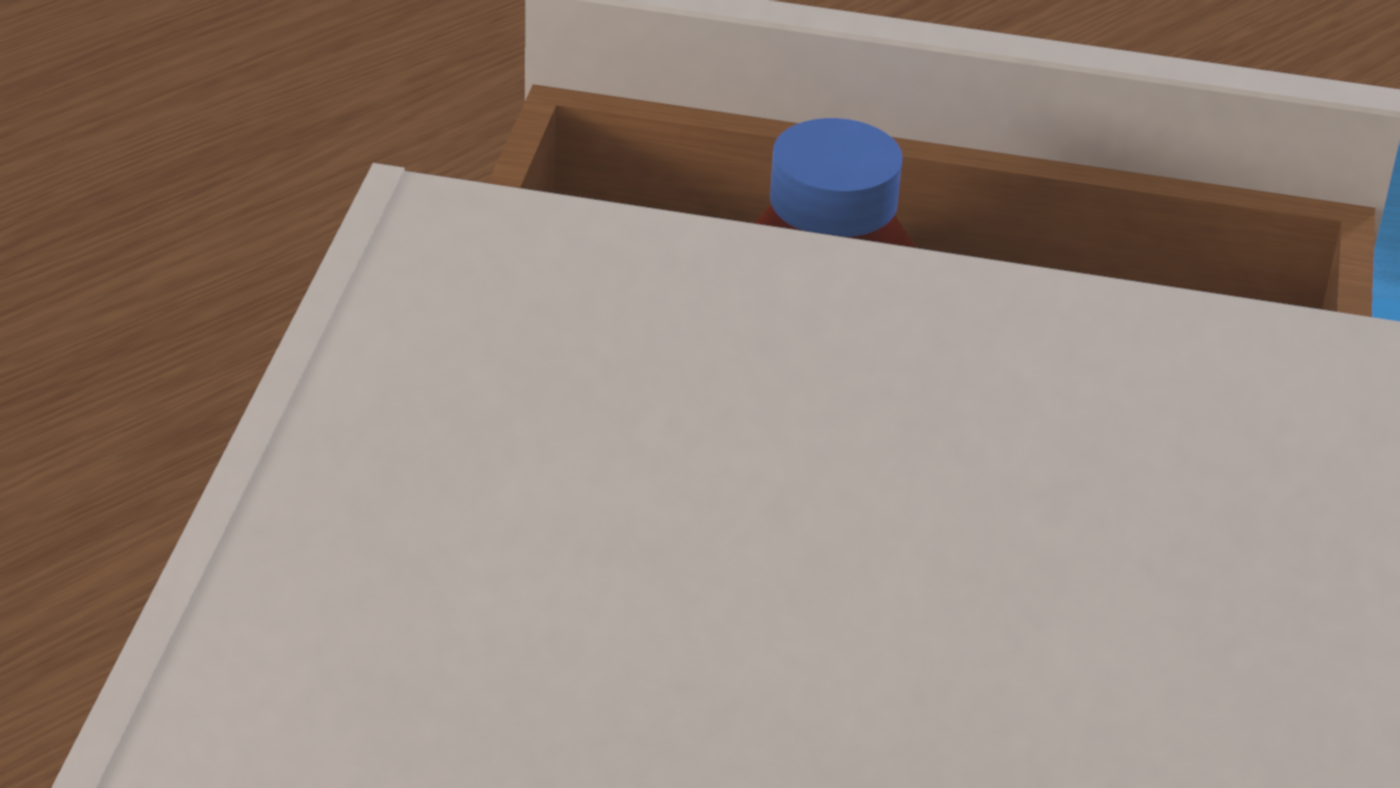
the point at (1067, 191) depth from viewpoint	72.0 centimeters.
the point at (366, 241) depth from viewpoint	62.3 centimeters.
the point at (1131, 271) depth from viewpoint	73.0 centimeters.
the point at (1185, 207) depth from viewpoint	71.6 centimeters.
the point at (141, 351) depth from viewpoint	249.1 centimeters.
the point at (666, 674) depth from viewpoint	52.5 centimeters.
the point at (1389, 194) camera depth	116.5 centimeters.
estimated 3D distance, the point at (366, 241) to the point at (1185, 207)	21.2 centimeters.
